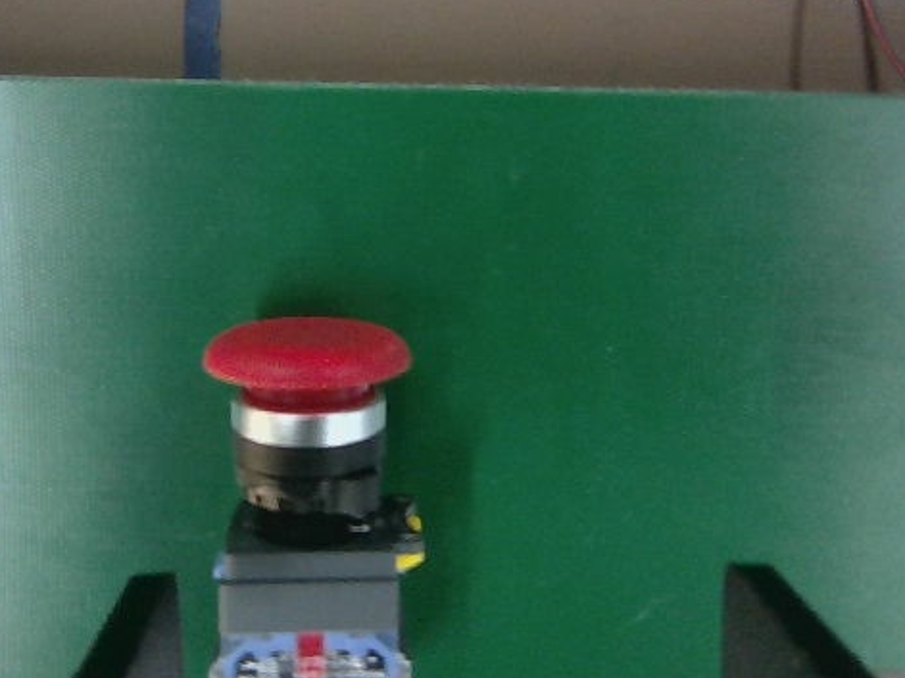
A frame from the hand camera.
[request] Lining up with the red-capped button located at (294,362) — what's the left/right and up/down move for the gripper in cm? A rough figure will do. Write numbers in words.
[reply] Three centimetres left, then four centimetres up.
